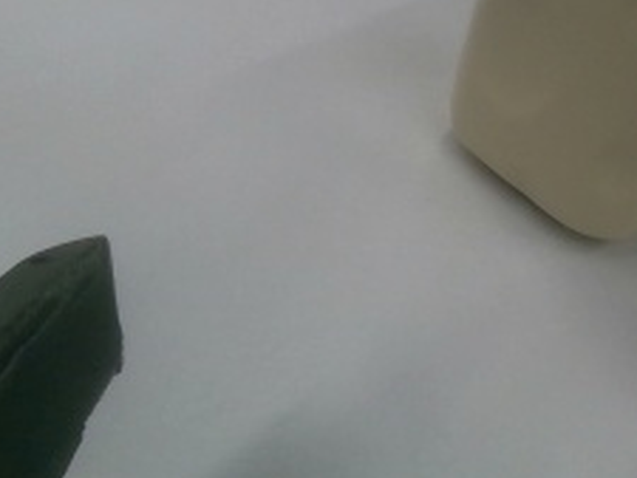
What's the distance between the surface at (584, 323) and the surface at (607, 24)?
About 8.3 centimetres apart.
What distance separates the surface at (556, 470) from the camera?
I'd estimate 14.6 centimetres.
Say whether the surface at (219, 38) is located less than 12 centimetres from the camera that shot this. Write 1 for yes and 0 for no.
0
